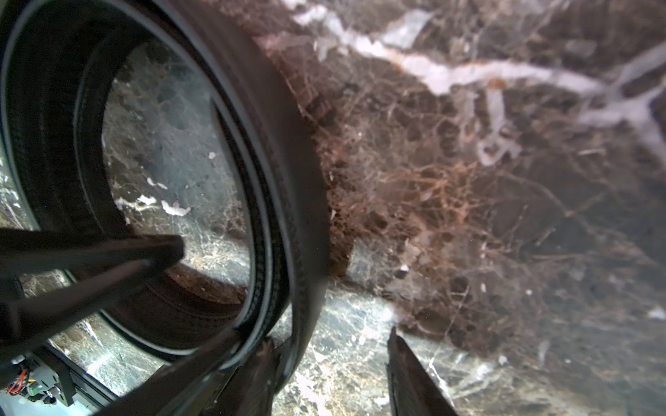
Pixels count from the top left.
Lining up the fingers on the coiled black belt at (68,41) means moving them 11.2 centimeters to the left and 10.5 centimeters up.
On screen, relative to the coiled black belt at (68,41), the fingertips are lower.
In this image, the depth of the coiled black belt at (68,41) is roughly 9.9 centimeters.
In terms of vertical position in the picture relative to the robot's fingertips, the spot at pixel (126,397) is further down.
